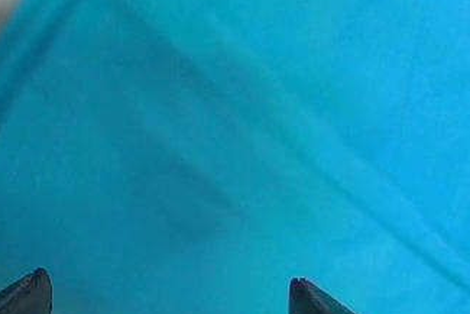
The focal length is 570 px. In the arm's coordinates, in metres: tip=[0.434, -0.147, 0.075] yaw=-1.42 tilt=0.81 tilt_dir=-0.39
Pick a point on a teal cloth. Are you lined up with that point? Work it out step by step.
Teal cloth: pixel (370, 84)
Where the gripper would land if lowered vertically: (98, 243)
Gap right in the picture ≈ 0.117 m
Gap up in the picture ≈ 0.057 m
Picture right, in the arm's axes = (cos(yaw), sin(yaw)) = (cos(-1.42), sin(-1.42)) = (0.150, -0.989)
Picture up, in the arm's axes = (-sin(yaw), cos(yaw)) = (0.989, 0.150)
Move = gap right * picture right + gap up * picture up = 0.117 * (0.150, -0.989) + 0.057 * (0.989, 0.150) = (0.074, -0.107) m
New position = tip + move = (0.434, -0.147) + (0.074, -0.107) = (0.508, -0.254) m
Length of the move = sqrt(0.074^2 + (-0.107)^2) = 0.130 m
Lined up (within 0.02 m)? 0.130 >= 0.02, so no
